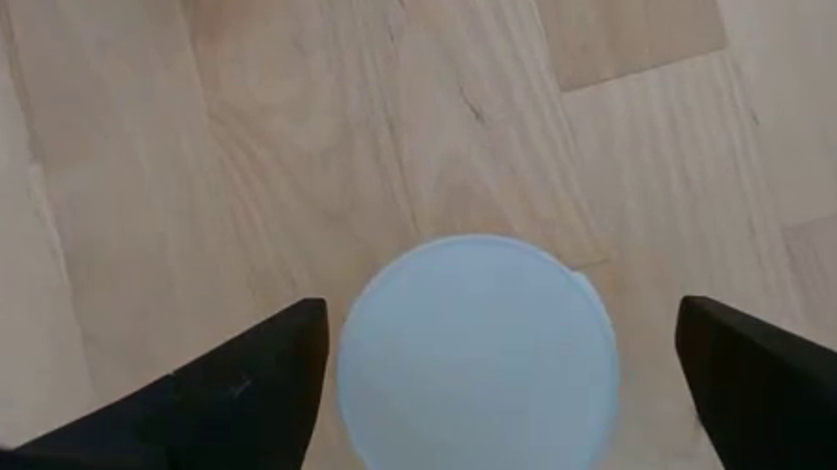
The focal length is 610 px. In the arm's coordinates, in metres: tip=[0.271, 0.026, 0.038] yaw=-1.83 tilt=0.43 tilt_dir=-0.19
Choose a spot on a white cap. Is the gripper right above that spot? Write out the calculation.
White cap: at (480, 360)
Spot straight below the gripper: (501, 319)
Gap right in the image ≈ -0.005 m
Gap up in the image ≈ -0.004 m
Image right, in the arm's axes = (cos(yaw), sin(yaw)) = (cos(-1.83), sin(-1.83)) = (-0.256, -0.967)
Image up, in the arm's axes = (-sin(yaw), cos(yaw)) = (0.967, -0.256)
Move = gap right · image right + gap up · image up = -0.005 · (-0.256, -0.967) + (-0.004) · (0.967, -0.256) = (-0.003, 0.006) m
Target = tip + move = (0.271, 0.026) + (-0.003, 0.006) = (0.268, 0.032) m
Distance to move = √((-0.003)² + 0.006²) = 0.007 m
Lined up (within 0.02 m)? 0.007 < 0.02, so yes
